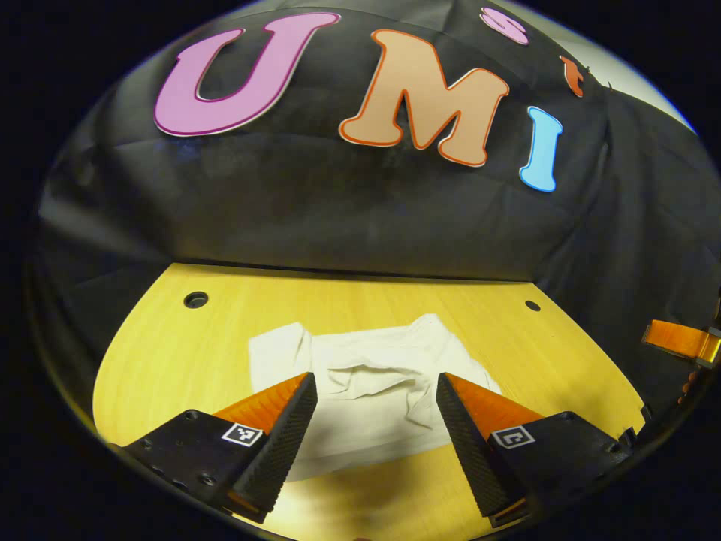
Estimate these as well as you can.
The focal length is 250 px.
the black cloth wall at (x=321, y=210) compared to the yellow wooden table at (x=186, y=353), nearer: yellow wooden table
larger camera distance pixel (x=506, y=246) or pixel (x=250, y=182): pixel (x=506, y=246)
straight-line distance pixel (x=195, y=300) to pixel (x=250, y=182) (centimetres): 26.5
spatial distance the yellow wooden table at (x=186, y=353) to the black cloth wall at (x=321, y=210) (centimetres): 35.5
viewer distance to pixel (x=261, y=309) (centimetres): 40.1
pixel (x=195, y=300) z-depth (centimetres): 37.8
